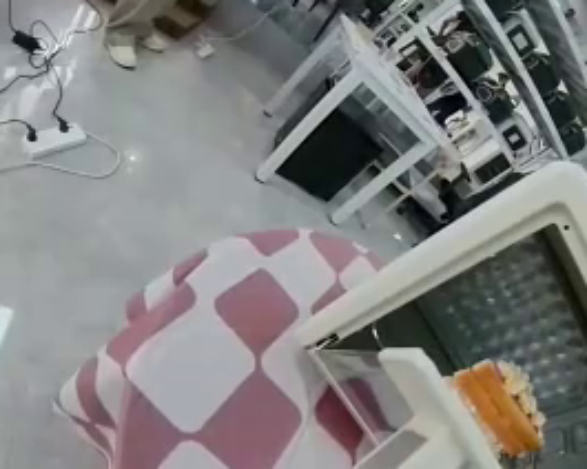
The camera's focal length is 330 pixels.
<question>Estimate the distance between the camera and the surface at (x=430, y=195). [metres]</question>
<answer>2.7</answer>
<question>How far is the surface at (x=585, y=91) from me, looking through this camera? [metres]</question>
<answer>2.1</answer>
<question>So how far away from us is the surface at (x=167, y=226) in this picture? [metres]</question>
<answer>1.3</answer>
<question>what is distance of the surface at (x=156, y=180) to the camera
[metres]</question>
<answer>1.4</answer>
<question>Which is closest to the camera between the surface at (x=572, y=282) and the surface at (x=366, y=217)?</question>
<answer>surface at (x=572, y=282)</answer>
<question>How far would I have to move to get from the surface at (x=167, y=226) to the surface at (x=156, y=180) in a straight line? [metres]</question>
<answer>0.2</answer>
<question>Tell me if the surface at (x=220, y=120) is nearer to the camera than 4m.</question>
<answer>yes</answer>
